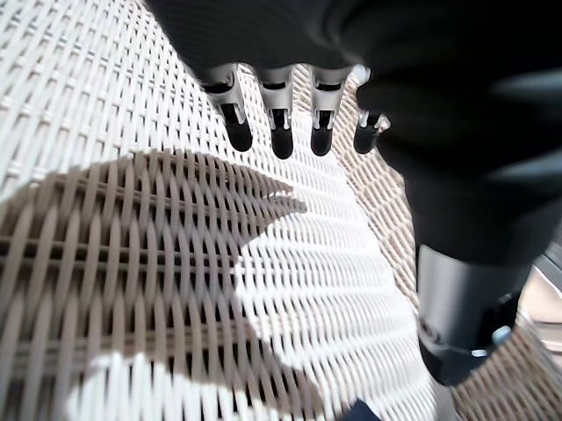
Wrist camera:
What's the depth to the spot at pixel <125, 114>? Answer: Looks like 13.4 cm.
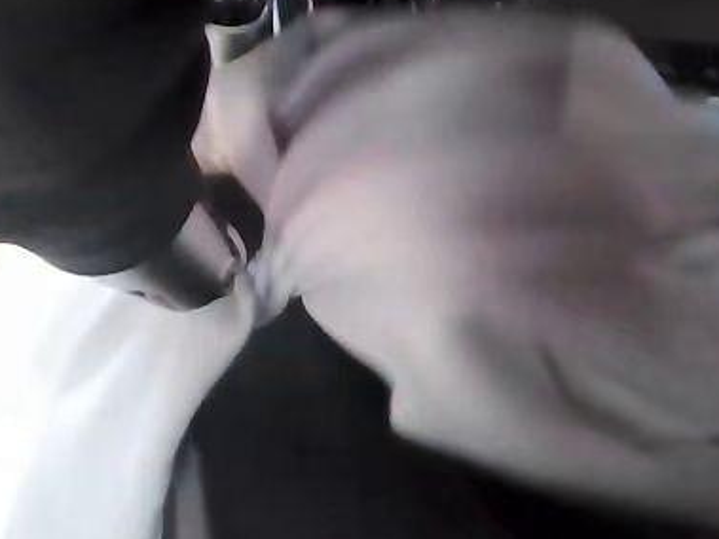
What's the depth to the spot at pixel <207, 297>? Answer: Looks like 10.0 cm.
